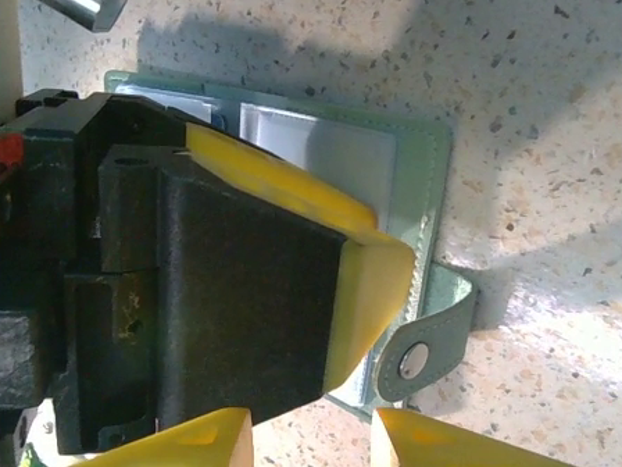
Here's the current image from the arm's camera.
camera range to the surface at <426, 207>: 6 inches
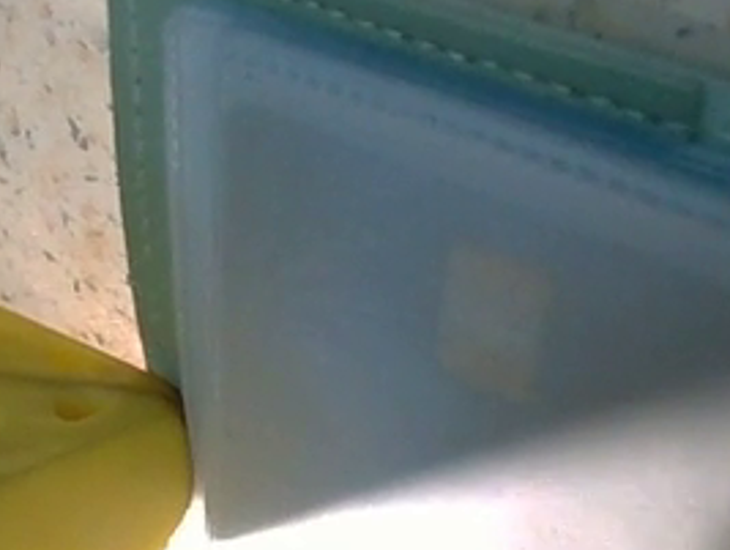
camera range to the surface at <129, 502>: 4 inches
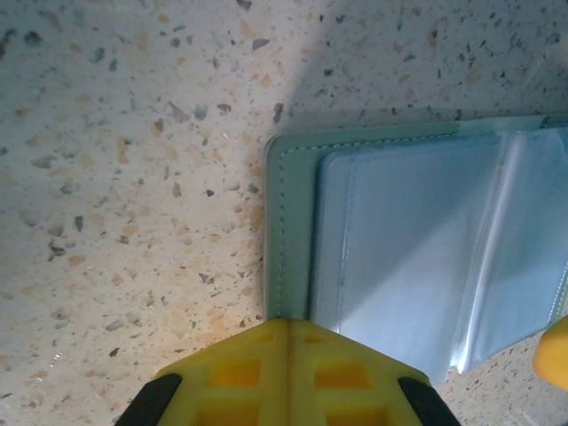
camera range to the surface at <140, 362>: 3 inches
